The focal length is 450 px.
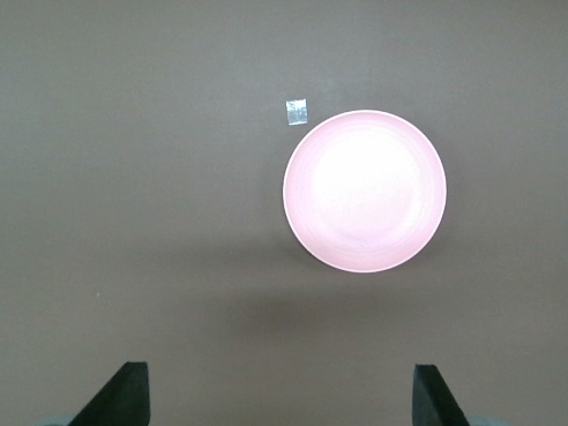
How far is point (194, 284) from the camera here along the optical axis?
23.23 inches

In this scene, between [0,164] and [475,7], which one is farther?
[0,164]

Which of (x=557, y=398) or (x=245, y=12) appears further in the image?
(x=557, y=398)

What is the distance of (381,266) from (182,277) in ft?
0.837

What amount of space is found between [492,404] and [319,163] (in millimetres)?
398

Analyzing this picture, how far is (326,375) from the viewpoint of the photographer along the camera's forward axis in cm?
59.5

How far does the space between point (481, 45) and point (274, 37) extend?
25.6 centimetres

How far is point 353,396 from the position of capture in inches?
23.49

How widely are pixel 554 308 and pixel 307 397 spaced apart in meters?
0.347

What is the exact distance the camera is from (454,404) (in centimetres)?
12.2

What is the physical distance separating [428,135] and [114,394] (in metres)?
0.498

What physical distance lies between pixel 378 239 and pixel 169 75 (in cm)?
33.0

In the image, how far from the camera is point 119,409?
131mm

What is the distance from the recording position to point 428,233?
53.7 centimetres

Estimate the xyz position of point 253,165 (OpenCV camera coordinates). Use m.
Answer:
(-0.038, -0.060, 0.565)

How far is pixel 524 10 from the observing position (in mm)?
522

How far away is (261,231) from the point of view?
57.5 cm

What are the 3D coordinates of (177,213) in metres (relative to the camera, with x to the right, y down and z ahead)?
(-0.135, 0.000, 0.579)

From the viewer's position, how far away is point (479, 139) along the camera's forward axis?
1.784ft

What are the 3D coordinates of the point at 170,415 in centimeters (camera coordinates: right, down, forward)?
(-15.3, 27.2, 61.5)
